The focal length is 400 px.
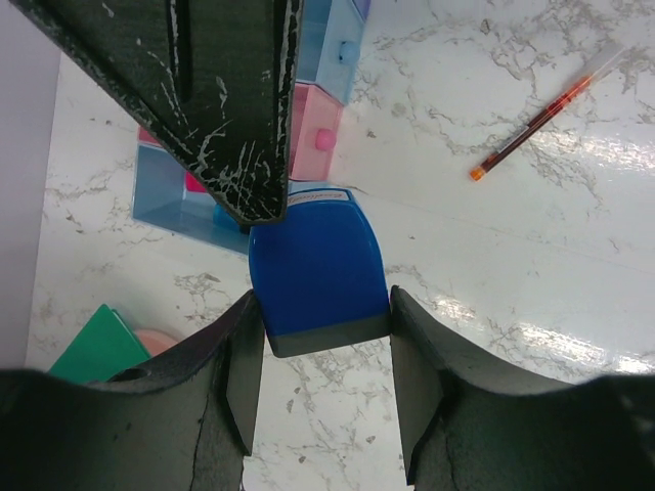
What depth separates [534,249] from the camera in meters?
0.341

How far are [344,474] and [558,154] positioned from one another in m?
0.373

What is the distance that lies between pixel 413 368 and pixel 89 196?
20.26 inches

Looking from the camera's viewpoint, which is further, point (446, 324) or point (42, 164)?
point (42, 164)

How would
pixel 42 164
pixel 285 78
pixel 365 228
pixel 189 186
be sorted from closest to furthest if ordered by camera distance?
pixel 285 78, pixel 365 228, pixel 189 186, pixel 42 164

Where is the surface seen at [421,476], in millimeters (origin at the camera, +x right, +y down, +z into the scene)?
(21, 54, 93)

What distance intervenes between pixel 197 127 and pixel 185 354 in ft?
0.162

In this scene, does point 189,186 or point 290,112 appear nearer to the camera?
point 290,112

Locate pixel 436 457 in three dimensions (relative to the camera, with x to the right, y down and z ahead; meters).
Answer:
(0.020, 0.042, 0.079)

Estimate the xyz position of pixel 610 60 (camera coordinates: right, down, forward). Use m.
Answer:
(0.215, -0.145, 0.309)

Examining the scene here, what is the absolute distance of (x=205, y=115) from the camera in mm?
86

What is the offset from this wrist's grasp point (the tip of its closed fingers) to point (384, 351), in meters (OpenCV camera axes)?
(0.051, 0.084, 0.244)

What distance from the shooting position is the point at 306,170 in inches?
13.35

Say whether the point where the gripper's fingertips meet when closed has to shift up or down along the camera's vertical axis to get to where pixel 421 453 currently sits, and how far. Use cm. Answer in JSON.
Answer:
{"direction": "down", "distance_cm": 2.9}

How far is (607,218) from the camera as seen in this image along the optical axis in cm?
32.1

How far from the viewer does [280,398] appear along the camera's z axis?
0.436 m

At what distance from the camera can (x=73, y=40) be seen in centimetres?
7.1

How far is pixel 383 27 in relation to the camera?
1.179 ft

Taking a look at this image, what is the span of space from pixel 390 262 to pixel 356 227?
0.866 ft

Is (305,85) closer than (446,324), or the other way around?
(305,85)

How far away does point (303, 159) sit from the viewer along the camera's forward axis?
0.329 metres

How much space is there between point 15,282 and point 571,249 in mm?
642

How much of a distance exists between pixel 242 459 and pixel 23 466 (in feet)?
0.248

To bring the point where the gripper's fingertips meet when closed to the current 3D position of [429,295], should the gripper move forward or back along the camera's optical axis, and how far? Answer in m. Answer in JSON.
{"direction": "forward", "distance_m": 0.224}

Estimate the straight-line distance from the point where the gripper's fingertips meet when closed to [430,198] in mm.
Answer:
240

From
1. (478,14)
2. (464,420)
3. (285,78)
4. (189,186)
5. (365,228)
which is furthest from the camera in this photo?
(189,186)

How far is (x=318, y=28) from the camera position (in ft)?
1.170
